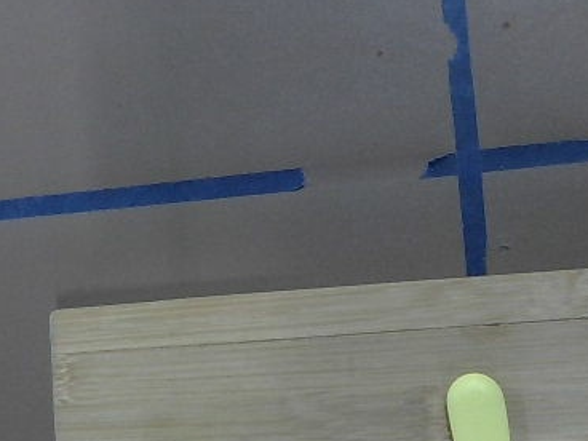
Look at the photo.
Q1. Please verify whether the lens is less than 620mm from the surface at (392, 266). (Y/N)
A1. Y

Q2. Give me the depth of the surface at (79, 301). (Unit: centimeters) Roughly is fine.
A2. around 35cm

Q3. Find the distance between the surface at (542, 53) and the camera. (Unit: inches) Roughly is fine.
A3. around 12in

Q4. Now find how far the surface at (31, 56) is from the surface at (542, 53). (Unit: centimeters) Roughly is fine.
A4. around 24cm

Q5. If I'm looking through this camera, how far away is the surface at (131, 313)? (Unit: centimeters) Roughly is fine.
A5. around 33cm

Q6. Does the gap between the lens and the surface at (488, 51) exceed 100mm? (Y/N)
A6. Y

